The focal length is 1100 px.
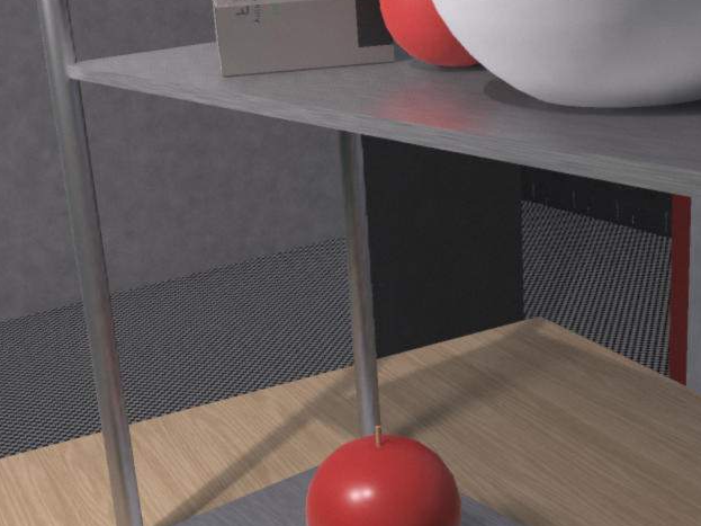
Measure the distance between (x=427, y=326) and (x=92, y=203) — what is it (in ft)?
7.16

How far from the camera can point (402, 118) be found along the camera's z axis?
1.079ft

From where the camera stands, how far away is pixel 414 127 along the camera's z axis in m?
0.32

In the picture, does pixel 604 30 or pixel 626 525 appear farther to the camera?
pixel 626 525

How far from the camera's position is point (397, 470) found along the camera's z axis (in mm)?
520

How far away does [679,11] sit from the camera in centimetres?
28.3

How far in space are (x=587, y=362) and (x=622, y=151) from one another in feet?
1.83

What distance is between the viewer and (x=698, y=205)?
37.54 inches

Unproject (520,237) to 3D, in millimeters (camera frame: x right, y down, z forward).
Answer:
(425, -65, 2753)

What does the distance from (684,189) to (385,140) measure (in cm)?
227.8

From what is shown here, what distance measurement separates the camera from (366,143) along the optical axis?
8.505ft

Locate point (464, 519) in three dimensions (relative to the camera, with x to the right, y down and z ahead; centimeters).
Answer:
(6.2, 14.0, 60.0)

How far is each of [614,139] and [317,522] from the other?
301 mm

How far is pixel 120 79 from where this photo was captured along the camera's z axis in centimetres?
47.4

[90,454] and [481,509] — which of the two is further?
[90,454]

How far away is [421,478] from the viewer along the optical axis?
0.52 m

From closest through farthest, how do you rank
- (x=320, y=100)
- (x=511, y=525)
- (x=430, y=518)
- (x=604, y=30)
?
(x=604, y=30) < (x=320, y=100) < (x=430, y=518) < (x=511, y=525)

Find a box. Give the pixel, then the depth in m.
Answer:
(298, 32), 0.438 m
